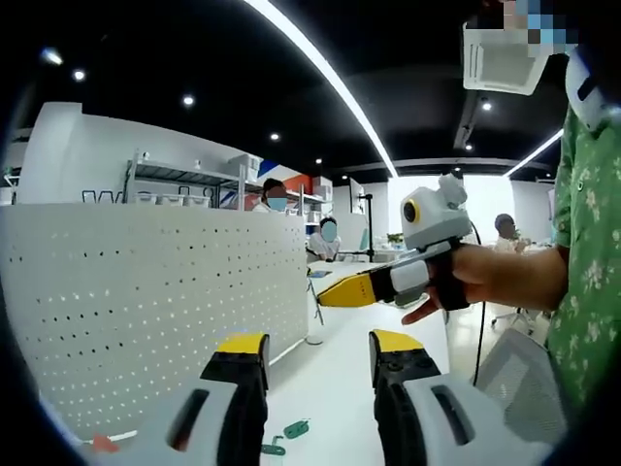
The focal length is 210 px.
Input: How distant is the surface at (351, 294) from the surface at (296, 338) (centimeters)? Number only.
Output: 45.7
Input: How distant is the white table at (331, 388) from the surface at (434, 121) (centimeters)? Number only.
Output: 407.0
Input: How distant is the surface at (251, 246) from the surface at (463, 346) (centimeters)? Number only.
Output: 225.5
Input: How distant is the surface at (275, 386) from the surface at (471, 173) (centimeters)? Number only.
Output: 652.6
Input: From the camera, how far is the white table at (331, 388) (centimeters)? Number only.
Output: 34.6
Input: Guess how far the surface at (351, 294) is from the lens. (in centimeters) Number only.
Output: 16.5
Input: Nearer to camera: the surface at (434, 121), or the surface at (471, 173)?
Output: surface at (434, 121)
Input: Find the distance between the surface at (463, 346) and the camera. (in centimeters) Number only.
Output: 148.6
